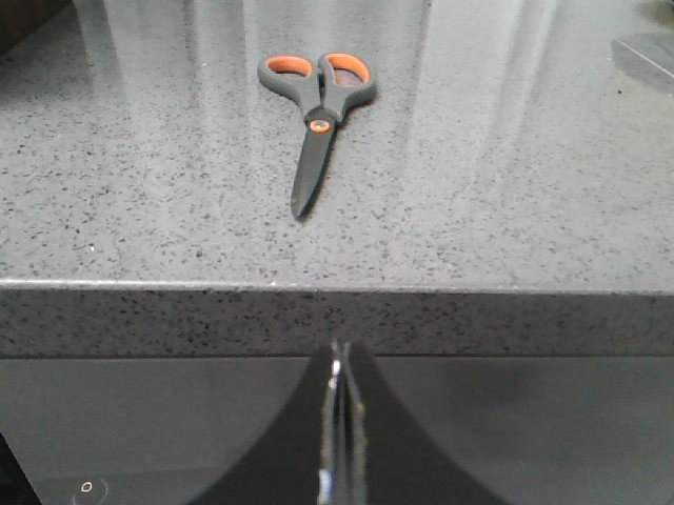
The scissors located at 319,110 sits 22 centimeters from the gripper's fingertips.
